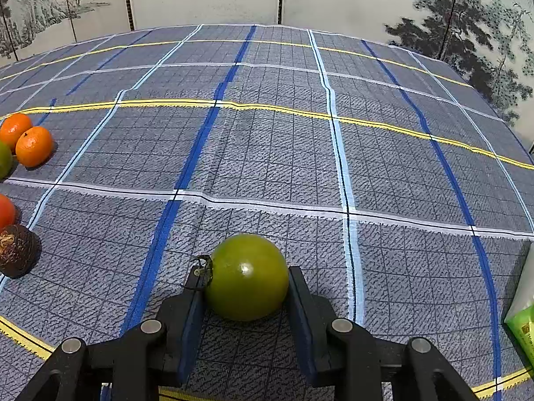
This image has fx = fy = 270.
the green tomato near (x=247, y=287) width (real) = 3.0 cm
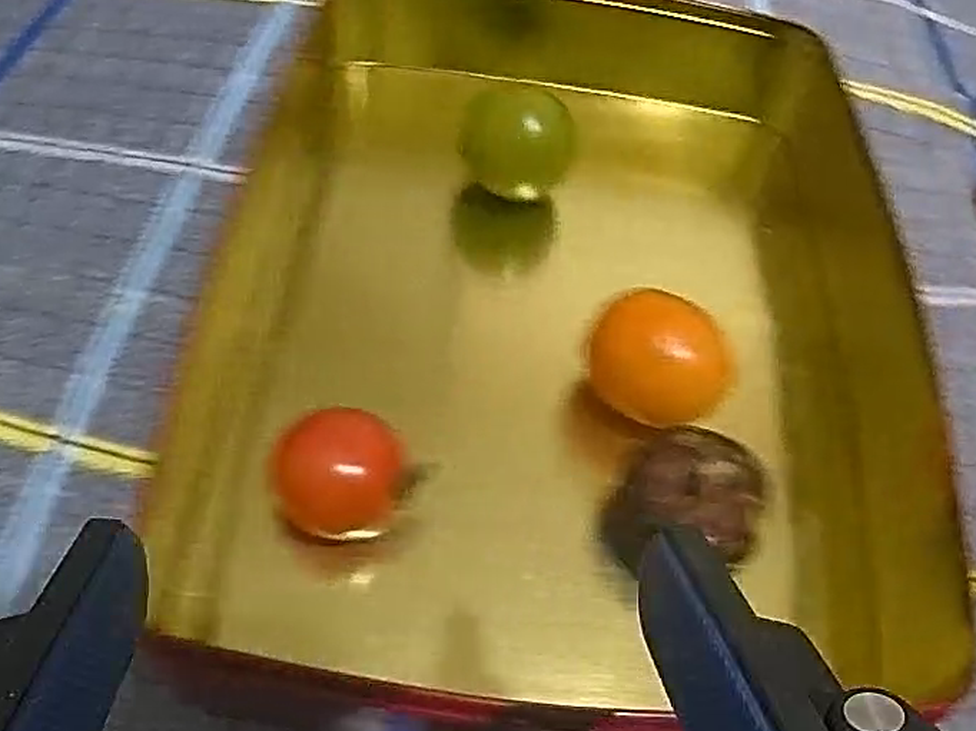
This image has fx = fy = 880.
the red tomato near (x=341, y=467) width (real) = 3.2 cm
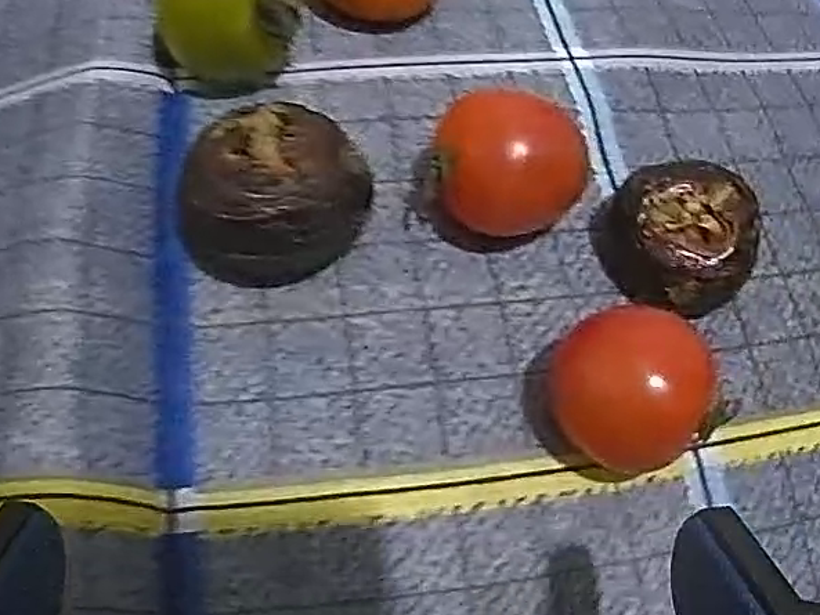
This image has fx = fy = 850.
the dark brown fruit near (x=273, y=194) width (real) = 3.9 cm
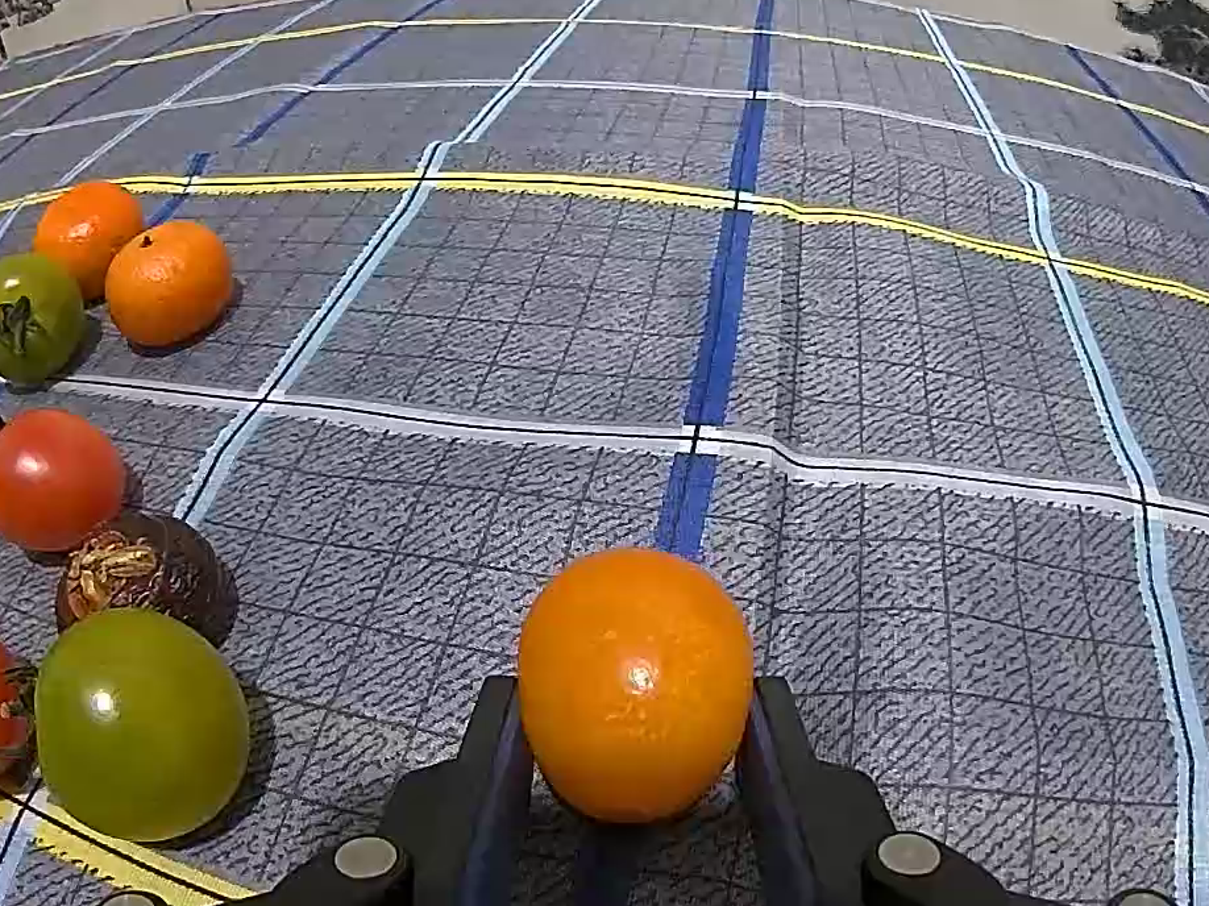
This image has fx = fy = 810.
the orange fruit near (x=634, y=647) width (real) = 3.0 cm
